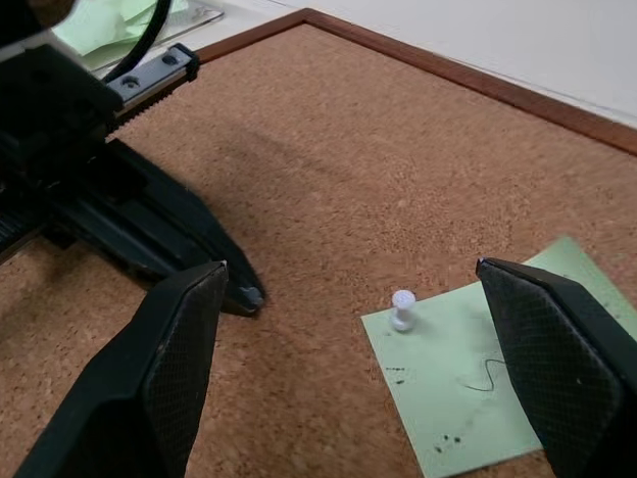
Q1. quick q: the spot at x=429, y=402 under 7 cm from the cam?
A1. no

Q2. Between the spot at x=176, y=326 and the whitish pushpin at x=402, y=311, what's the distance? [centimeters] No need to be exact.
A2. 7 cm

Q3. If I'm looking through this camera, how far away is the whitish pushpin at x=402, y=311? [centimeters] No need to be exact.
A3. 12 cm

Q4. Is it more than 10 cm from the camera to the spot at x=336, y=139?
A4. yes

